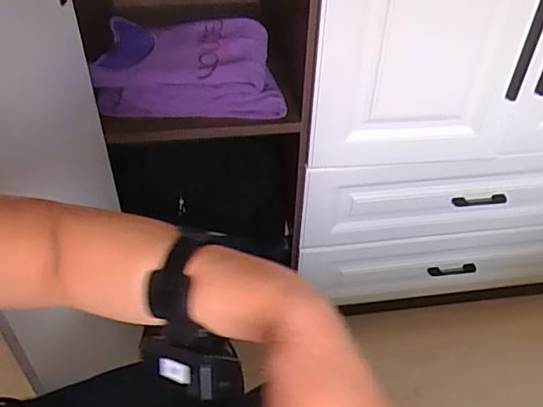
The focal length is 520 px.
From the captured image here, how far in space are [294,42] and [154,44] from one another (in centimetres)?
50.8

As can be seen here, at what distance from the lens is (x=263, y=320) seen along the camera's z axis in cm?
28.9

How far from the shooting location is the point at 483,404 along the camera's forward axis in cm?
133.5

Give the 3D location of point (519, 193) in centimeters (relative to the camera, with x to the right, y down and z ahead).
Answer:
(51.3, -2.0, 107.1)

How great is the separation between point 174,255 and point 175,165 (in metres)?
0.67

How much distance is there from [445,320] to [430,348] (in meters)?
0.08

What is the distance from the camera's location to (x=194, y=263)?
0.33m

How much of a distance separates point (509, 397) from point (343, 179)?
0.81m

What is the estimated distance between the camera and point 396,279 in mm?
1210

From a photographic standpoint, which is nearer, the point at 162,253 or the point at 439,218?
the point at 162,253

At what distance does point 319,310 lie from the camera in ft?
0.92

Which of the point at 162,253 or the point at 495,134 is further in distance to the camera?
the point at 495,134

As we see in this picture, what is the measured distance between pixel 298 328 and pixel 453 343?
118.2 cm

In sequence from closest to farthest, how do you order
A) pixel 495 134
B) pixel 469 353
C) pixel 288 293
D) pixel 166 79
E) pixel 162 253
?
pixel 288 293
pixel 162 253
pixel 166 79
pixel 495 134
pixel 469 353

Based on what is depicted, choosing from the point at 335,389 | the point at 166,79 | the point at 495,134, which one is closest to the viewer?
the point at 335,389

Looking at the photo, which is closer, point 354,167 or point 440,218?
point 354,167

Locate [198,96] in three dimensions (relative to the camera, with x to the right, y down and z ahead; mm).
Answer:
(-124, -181, 872)

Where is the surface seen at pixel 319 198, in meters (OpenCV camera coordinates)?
(0.093, -0.011, 1.008)

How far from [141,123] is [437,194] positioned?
0.59 m

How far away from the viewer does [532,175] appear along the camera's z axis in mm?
1046

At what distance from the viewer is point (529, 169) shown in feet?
3.39

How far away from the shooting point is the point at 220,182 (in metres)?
1.02

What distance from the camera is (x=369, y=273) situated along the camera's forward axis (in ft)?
3.85
